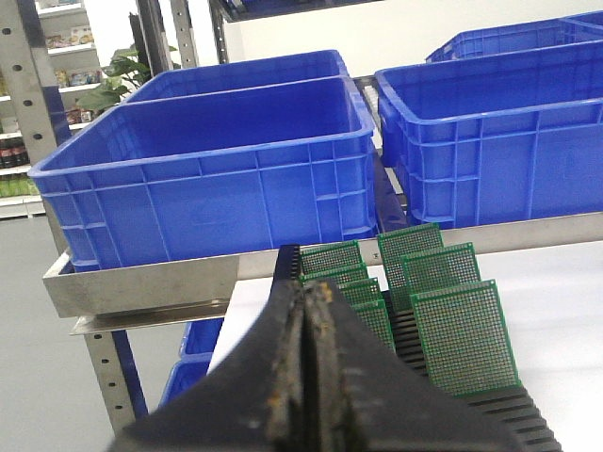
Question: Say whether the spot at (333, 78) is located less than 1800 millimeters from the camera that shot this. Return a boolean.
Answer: true

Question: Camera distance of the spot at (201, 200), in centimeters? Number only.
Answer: 57.5

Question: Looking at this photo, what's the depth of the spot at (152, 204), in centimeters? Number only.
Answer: 57.4

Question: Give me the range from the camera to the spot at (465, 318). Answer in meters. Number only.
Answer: 0.326

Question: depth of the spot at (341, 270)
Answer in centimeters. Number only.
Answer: 40.1

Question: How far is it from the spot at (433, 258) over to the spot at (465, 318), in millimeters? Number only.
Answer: 71

